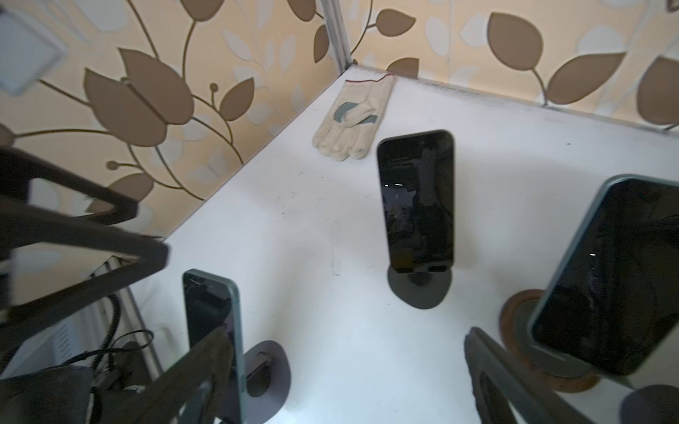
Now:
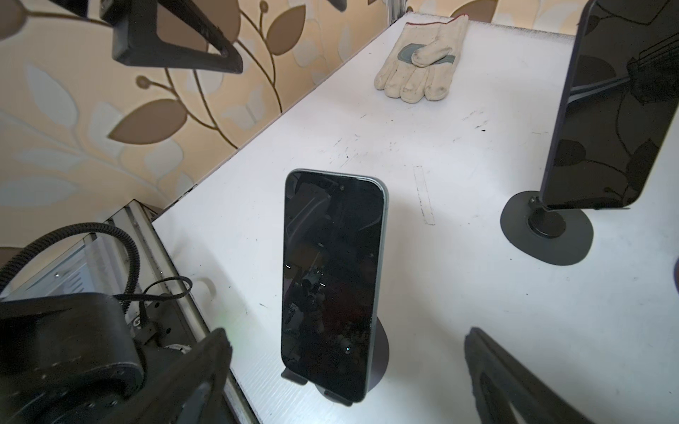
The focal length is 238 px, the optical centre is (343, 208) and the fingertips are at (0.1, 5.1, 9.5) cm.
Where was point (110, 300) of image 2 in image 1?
[75, 372]
